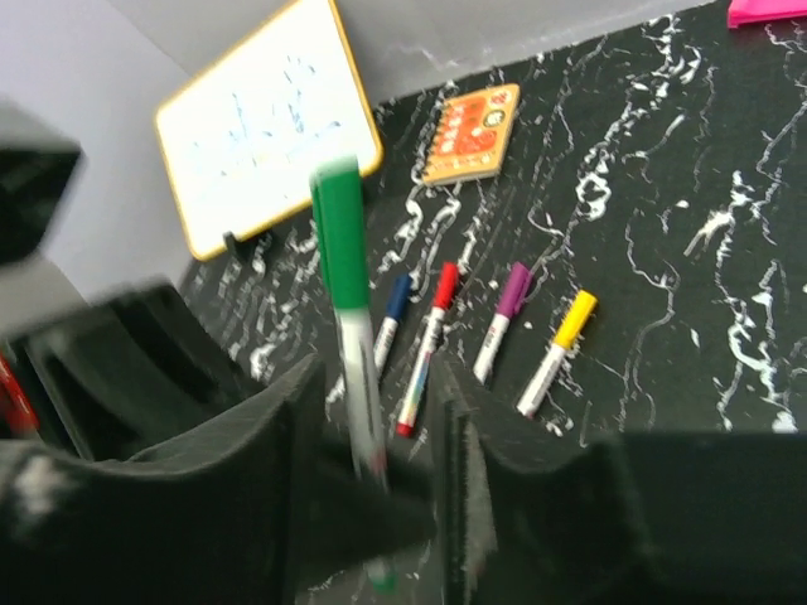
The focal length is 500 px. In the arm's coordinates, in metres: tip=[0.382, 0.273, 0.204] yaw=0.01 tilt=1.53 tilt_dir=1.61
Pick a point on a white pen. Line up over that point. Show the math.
White pen: at (511, 301)
Going straight down, the gripper lands at: (377, 362)
Offset right in the picture ≈ -0.014 m, ignoring height (the point only appears right of the landing spot because of the viewpoint)
Offset up in the picture ≈ 0.134 m
Picture right, in the arm's axes = (cos(yaw), sin(yaw)) = (cos(0.01), sin(0.01)) = (1.000, 0.010)
Picture up, in the arm's axes = (-sin(yaw), cos(yaw)) = (-0.010, 1.000)
Move = offset right × picture right + offset up × picture up = -0.014 × (1.000, 0.010) + 0.134 × (-0.010, 1.000) = (-0.015, 0.134) m
New position = tip + move = (0.382, 0.273) + (-0.015, 0.134) = (0.367, 0.407) m
Length of the move = √((-0.015)² + 0.134²) = 0.135 m
Lined up already (within 0.02 m)? 0.135 ≥ 0.02, so no
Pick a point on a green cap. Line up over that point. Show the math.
Green cap: at (334, 182)
Going straight down, the gripper lands at: (377, 362)
Offset right in the picture ≈ 0.017 m, ignoring height (the point only appears left of the landing spot because of the viewpoint)
Offset up in the picture ≈ 0.029 m
Picture right, in the arm's axes = (cos(yaw), sin(yaw)) = (cos(0.01), sin(0.01)) = (1.000, 0.010)
Picture up, in the arm's axes = (-sin(yaw), cos(yaw)) = (-0.010, 1.000)
Move = offset right × picture right + offset up × picture up = 0.017 × (1.000, 0.010) + 0.029 × (-0.010, 1.000) = (0.017, 0.029) m
New position = tip + move = (0.382, 0.273) + (0.017, 0.029) = (0.399, 0.302) m
Length of the move = √(0.017² + 0.029²) = 0.034 m
Lined up already (within 0.02 m)? 0.034 ≥ 0.02, so no
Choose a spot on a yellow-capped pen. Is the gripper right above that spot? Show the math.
Yellow-capped pen: at (584, 303)
Going straight down, the gripper lands at: (377, 362)
Offset right in the picture ≈ 0.033 m
Offset up in the picture ≈ 0.111 m
Picture right, in the arm's axes = (cos(yaw), sin(yaw)) = (cos(0.01), sin(0.01)) = (1.000, 0.010)
Picture up, in the arm's axes = (-sin(yaw), cos(yaw)) = (-0.010, 1.000)
Move = offset right × picture right + offset up × picture up = 0.033 × (1.000, 0.010) + 0.111 × (-0.010, 1.000) = (0.032, 0.111) m
New position = tip + move = (0.382, 0.273) + (0.032, 0.111) = (0.414, 0.384) m
Length of the move = √(0.032² + 0.111²) = 0.116 m
Lined up (within 0.02 m)? 0.116 ≥ 0.02, so no
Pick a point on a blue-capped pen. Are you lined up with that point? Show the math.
Blue-capped pen: at (396, 305)
Going straight down, the gripper lands at: (377, 362)
Offset right in the picture ≈ -0.110 m, ignoring height (the point only appears right of the landing spot because of the viewpoint)
Offset up in the picture ≈ 0.171 m
Picture right, in the arm's axes = (cos(yaw), sin(yaw)) = (cos(0.01), sin(0.01)) = (1.000, 0.010)
Picture up, in the arm's axes = (-sin(yaw), cos(yaw)) = (-0.010, 1.000)
Move = offset right × picture right + offset up × picture up = -0.110 × (1.000, 0.010) + 0.171 × (-0.010, 1.000) = (-0.112, 0.170) m
New position = tip + move = (0.382, 0.273) + (-0.112, 0.170) = (0.270, 0.443) m
Length of the move = √((-0.112)² + 0.170²) = 0.204 m
Lined up (within 0.02 m)? 0.204 ≥ 0.02, so no
